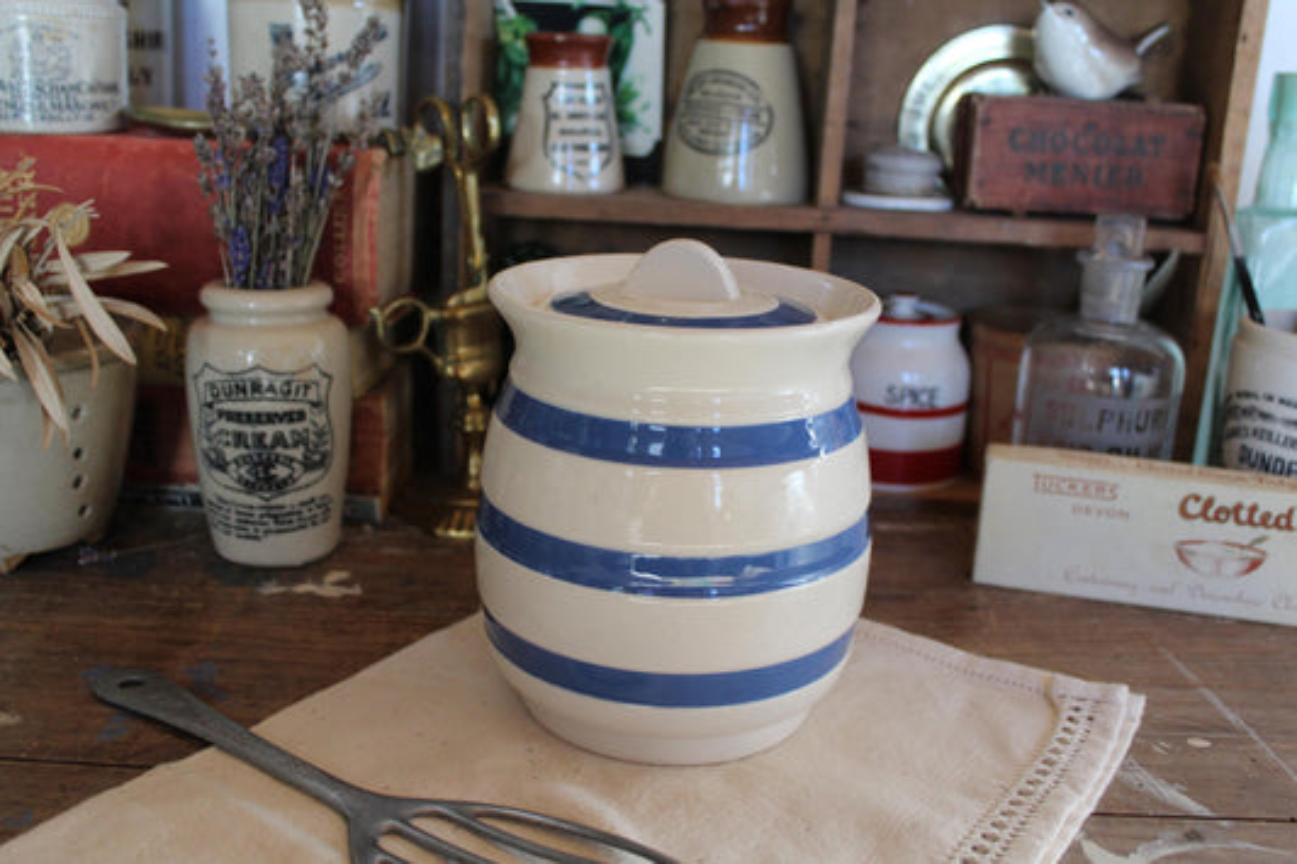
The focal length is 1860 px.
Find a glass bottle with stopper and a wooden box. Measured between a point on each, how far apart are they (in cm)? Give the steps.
Glass bottle with stopper: pixel (1103, 361), depth ≈ 88.2 cm
Wooden box: pixel (1079, 156), depth ≈ 90.9 cm
Difference across the image ≈ 10.1 cm
Depth difference = 90.9 − 88.2 = 2.7 cm
Straight-line distance = √(difference across the image² + depth difference²) = √(10.1² + 2.7²) = 10.5 cm
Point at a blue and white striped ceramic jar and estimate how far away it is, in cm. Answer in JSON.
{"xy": [672, 500], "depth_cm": 64.4}
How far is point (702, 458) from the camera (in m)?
0.644
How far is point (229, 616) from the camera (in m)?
0.785
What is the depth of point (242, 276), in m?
0.816
